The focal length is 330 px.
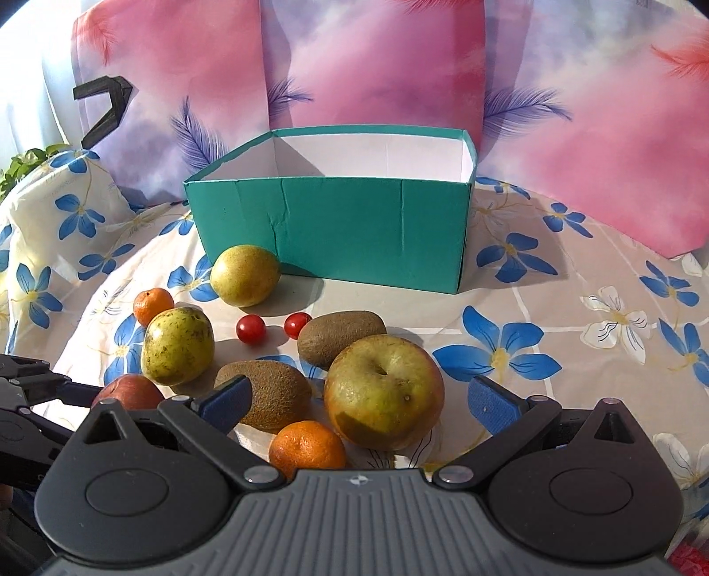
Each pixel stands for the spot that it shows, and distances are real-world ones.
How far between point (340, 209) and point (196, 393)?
0.622 feet

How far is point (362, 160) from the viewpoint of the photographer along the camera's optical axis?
1.429 ft

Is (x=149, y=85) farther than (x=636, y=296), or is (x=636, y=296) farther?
(x=149, y=85)

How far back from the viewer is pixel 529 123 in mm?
421

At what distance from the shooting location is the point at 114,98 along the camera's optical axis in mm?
388

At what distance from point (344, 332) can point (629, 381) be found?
0.244 meters

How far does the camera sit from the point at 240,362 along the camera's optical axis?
0.695 feet

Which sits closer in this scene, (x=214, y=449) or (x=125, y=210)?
(x=214, y=449)

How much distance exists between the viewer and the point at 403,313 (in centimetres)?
28.5

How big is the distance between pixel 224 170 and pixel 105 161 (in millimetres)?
360

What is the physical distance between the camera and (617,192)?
0.365 metres

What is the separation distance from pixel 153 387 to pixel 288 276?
0.182m

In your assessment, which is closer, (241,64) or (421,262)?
(421,262)

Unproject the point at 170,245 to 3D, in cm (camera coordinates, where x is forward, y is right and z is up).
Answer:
(41.6, -26.9, 7.7)

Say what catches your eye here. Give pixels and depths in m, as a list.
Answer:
- green apple (383, 392): 0.164 m

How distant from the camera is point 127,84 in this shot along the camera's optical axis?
383mm

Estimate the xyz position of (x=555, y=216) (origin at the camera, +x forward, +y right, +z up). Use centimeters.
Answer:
(41.0, 28.9, 12.1)

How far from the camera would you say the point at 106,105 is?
1.293ft
